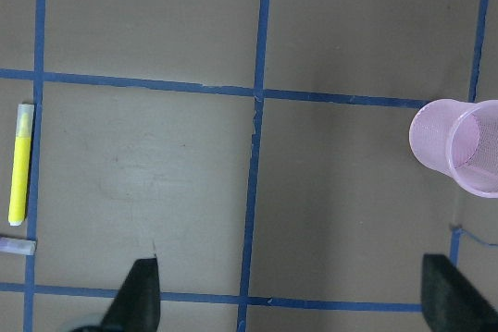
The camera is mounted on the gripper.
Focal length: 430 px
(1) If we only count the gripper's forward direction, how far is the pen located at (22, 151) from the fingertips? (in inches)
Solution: Roughly 11.9 inches.
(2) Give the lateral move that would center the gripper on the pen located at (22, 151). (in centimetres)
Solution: 26.3 centimetres left.
